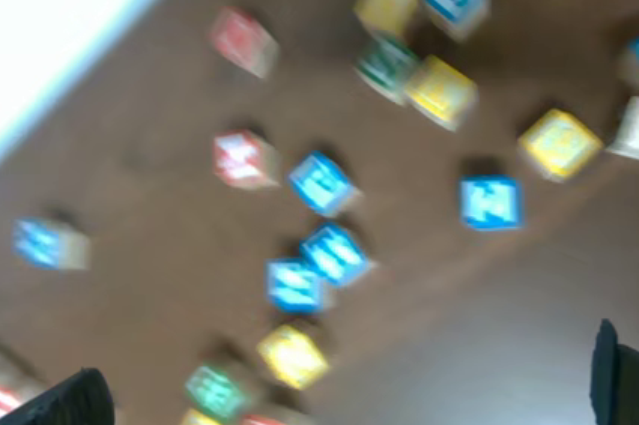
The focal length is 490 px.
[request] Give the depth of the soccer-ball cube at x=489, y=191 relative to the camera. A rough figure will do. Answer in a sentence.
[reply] The depth is 12 in.
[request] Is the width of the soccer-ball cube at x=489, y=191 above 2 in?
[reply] no
